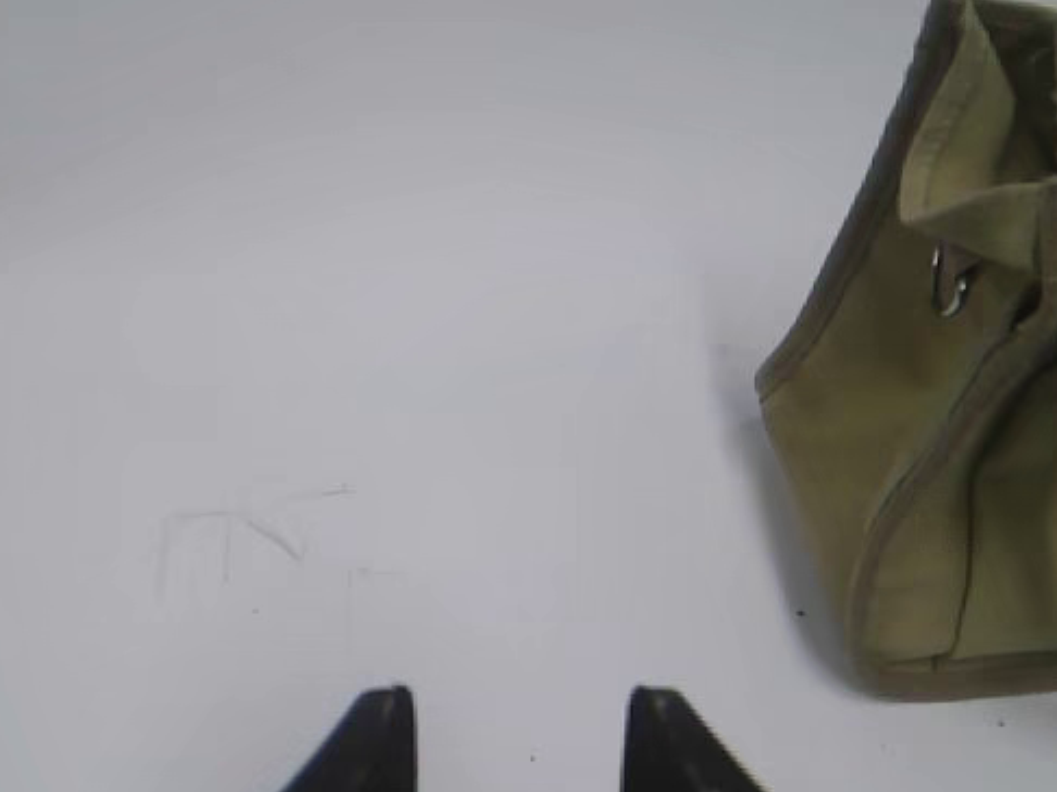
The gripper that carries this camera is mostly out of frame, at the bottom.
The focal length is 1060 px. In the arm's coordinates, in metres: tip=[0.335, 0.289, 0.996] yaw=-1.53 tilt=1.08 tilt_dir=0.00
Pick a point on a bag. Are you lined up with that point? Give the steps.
Bag: pixel (984, 407)
Going straight down, the gripper lands: below the picture
Offset right in the picture ≈ 0.087 m
Offset up in the picture ≈ 0.086 m
Picture right, in the arm's axes = (cos(yaw), sin(yaw)) = (cos(-1.53), sin(-1.53)) = (0.041, -0.999)
Picture up, in the arm's axes = (-sin(yaw), cos(yaw)) = (0.999, 0.041)
Move = offset right × picture right + offset up × picture up = 0.087 × (0.041, -0.999) + 0.086 × (0.999, 0.041) = (0.089, -0.083) m
New position = tip + move = (0.335, 0.289) + (0.089, -0.083) = (0.424, 0.206) m
Distance to move = √(0.089² + (-0.083)²) = 0.122 m
Lined up (within 0.02 m)? 0.122 ≥ 0.02, so no
